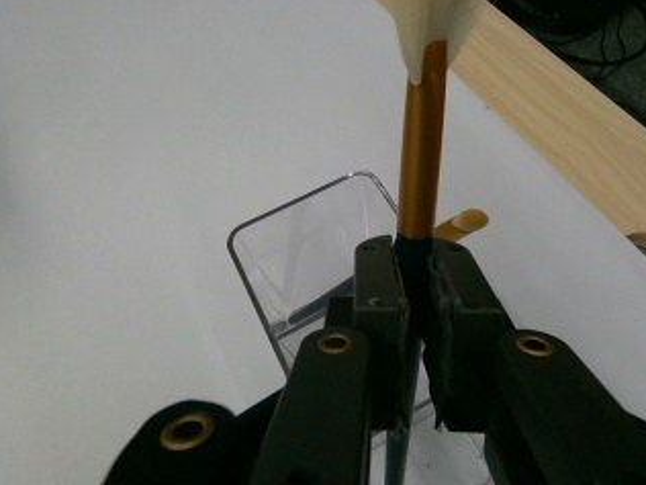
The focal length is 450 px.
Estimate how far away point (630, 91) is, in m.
1.246
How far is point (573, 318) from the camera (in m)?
0.248
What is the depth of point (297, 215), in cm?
17.3
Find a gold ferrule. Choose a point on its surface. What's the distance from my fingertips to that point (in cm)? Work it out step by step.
Where the fingertips would meet: at (398, 265), depth: about 11.2 cm
Gold ferrule: at (426, 95), depth: about 8.3 cm
Ahead = object depth - fingertip depth = 8.3 - 11.2 = -2.9 cm
Right of the fingertips: about 0.3 cm
Down from the fingertips: about -3.3 cm
Straight-line distance = sqrt(ahead^2 + right^2 + down^2) = sqrt((-2.9)^2 + 0.3^2 + (-3.3)^2) = 4.4 cm
